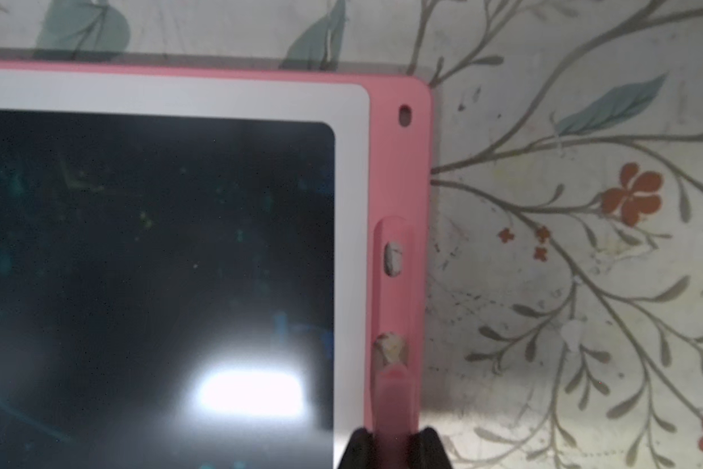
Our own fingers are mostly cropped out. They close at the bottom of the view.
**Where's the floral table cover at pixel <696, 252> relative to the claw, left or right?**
right

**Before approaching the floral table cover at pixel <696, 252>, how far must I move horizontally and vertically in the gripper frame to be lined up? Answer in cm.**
8.0 right, 3.7 up

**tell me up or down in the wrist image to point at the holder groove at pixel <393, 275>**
up

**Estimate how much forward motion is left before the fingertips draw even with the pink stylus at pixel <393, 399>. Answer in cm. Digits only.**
0.7

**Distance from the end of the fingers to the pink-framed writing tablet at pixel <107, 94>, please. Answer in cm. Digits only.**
10.9

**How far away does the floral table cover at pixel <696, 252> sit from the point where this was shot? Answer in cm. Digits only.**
10.4

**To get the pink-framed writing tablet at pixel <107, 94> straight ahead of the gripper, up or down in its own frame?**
up

